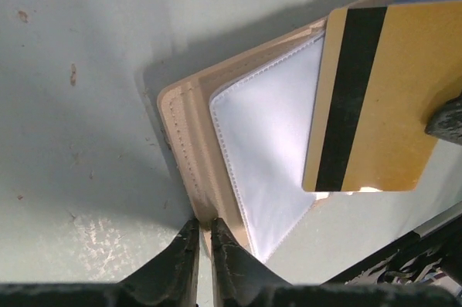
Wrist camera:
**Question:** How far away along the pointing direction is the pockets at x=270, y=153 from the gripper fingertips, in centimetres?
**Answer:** About 1.8 centimetres, forward only.

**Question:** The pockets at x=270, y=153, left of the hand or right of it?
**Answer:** I'd say right.

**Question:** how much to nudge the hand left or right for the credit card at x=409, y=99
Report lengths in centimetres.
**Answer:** It's 8.2 centimetres to the right.

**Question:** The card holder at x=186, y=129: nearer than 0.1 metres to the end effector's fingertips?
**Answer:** yes

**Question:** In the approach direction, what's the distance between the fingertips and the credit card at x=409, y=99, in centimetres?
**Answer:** That'd be 2.8 centimetres.

